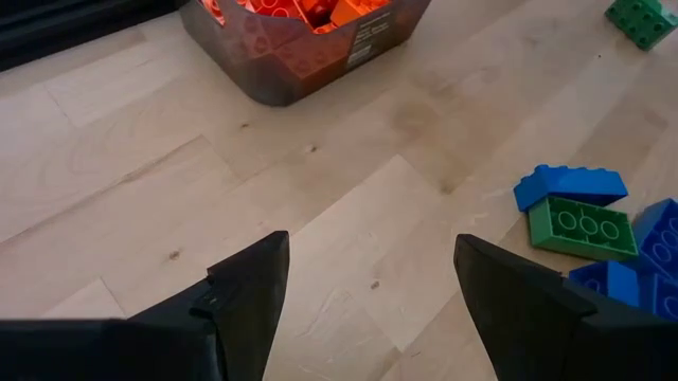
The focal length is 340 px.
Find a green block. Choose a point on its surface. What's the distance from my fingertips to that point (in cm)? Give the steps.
Where the fingertips would meet: pixel (373, 254), depth ≈ 11.0 cm
Green block: pixel (580, 229), depth ≈ 23.6 cm
Forward = object depth - fingertip depth = 23.6 - 11.0 = 12.6 cm
Right of the fingertips ≈ 15.5 cm
Down from the fingertips ≈ 0.5 cm
Distance = √(forward² + right² + down²) = √(12.6² + 15.5² + 0.5²) = 20.0 cm
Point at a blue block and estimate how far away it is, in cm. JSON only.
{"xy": [594, 186], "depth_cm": 23.9}
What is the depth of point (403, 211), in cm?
23.9
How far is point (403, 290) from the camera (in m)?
0.214
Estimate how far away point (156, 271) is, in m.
0.195
